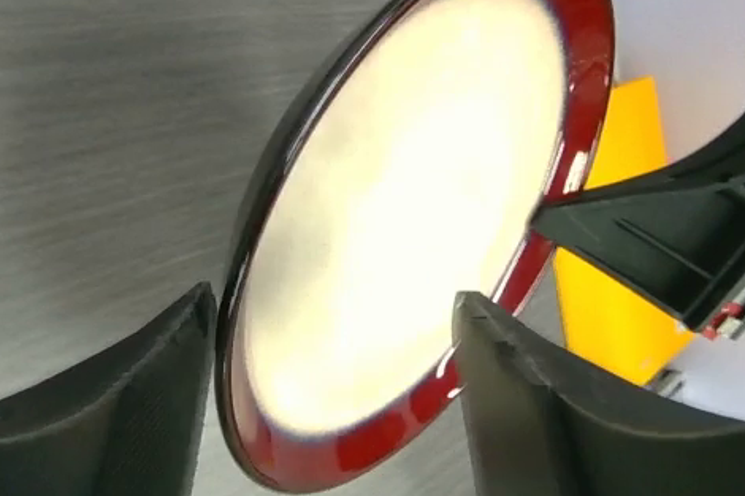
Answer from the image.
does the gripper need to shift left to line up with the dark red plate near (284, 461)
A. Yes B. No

A. Yes

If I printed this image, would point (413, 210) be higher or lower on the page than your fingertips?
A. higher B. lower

A. higher

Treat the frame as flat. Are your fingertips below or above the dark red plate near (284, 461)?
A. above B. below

A. above

